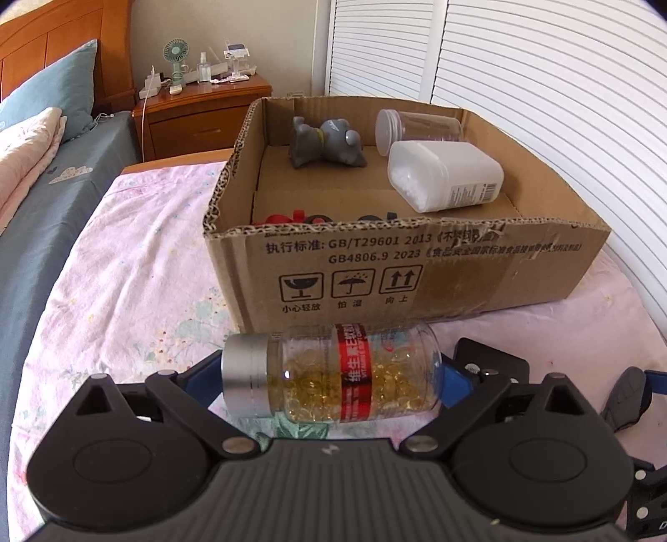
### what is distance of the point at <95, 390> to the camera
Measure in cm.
7.0 centimeters

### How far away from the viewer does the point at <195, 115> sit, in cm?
83.4 centimeters

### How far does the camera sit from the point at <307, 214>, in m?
0.231 meters

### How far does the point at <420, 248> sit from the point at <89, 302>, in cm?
22.4 centimeters

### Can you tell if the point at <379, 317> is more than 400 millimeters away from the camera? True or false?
false

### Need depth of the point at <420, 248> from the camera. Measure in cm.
13.6 centimeters

